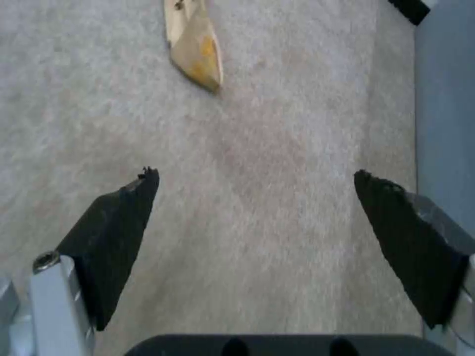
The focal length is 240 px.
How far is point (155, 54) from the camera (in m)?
0.30
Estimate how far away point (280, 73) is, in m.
0.39
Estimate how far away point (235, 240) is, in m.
0.25
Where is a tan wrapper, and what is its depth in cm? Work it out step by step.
Pixel: (193, 44)
Edges: (169, 50), (218, 40)
Size in the image = √((218 - 169)² + (50 - 40)²) = 50 px
Physical size ≈ 6.2 cm
Depth = focal length · physical size / size in the image = 240 · 6.2 / 50 = 29.8 cm
